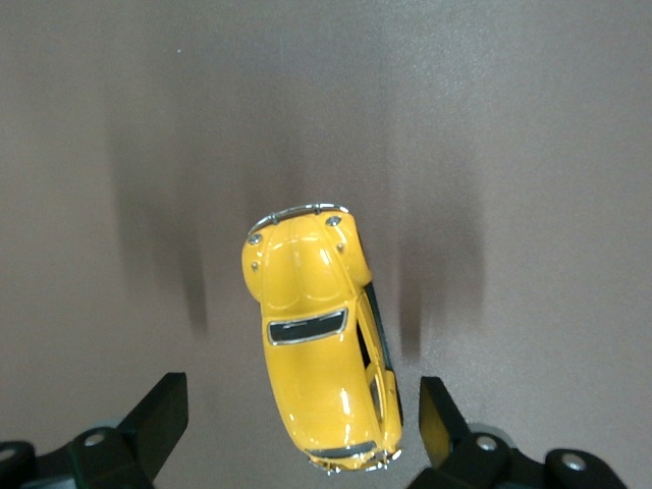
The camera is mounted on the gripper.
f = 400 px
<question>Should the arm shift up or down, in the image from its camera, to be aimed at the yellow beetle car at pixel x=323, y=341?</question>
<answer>The answer is up.</answer>
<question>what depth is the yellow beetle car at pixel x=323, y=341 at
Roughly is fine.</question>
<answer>The yellow beetle car at pixel x=323, y=341 sits about 5 inches away.</answer>
